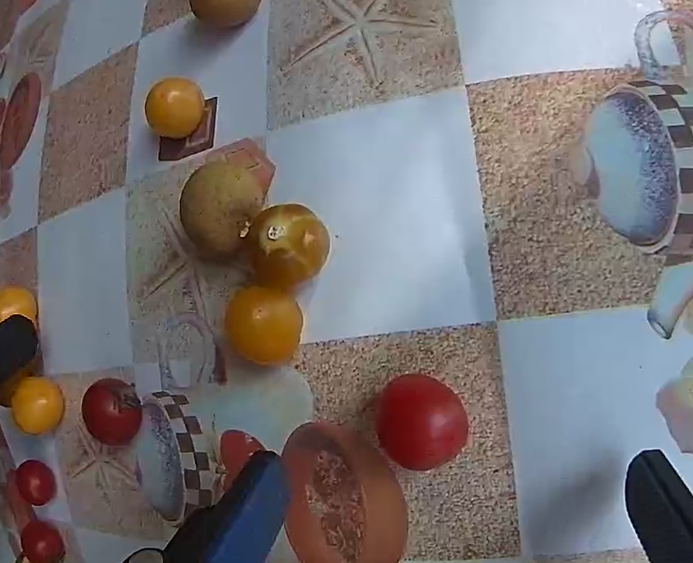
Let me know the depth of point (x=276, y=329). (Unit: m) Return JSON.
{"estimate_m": 0.134}
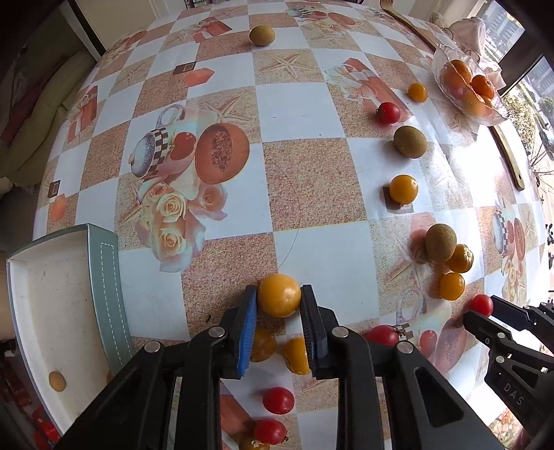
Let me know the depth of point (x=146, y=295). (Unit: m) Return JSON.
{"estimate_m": 0.128}
